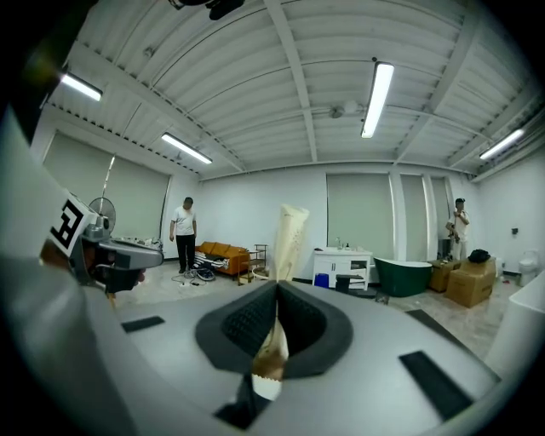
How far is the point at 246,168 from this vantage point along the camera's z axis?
3.58 m

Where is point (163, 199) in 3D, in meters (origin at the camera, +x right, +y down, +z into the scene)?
(-3.596, -0.537, 3.400)

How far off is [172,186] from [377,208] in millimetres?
5853

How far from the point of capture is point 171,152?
2.77 metres

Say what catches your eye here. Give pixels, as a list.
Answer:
- tube (289,234)

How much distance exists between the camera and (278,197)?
333.5 cm

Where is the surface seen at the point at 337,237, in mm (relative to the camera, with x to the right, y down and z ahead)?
(1436, 480, 2754)

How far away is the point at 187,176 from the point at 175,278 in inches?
133.57

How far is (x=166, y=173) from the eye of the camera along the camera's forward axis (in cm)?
329.6

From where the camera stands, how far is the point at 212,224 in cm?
399.8

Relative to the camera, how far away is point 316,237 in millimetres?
2865

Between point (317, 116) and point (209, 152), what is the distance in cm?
274.1

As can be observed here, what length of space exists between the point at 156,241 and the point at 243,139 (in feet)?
12.40

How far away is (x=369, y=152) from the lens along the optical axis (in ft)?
8.04

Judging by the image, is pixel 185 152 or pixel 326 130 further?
pixel 185 152

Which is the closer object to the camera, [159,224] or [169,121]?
[169,121]

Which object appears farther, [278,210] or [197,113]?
[278,210]

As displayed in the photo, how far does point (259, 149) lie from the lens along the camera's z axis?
2871mm
